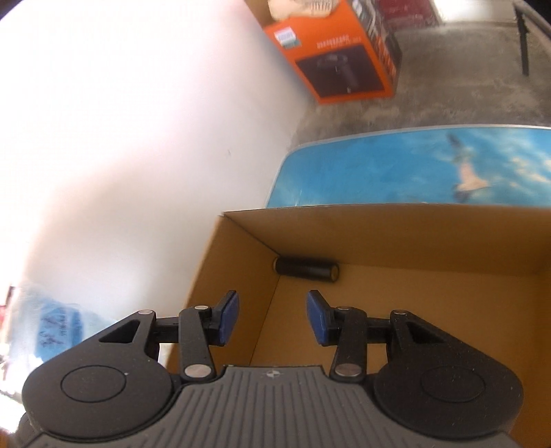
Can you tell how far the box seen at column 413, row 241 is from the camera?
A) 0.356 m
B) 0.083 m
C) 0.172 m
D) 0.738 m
C)

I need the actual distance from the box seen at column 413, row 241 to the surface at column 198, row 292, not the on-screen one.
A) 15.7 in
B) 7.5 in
B)

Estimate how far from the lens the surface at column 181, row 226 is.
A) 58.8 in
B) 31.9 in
B)

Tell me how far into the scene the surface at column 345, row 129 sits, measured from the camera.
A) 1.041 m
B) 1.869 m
A)

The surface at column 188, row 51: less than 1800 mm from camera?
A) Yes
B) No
A)

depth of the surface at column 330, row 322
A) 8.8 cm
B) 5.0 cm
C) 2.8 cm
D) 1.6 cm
A)

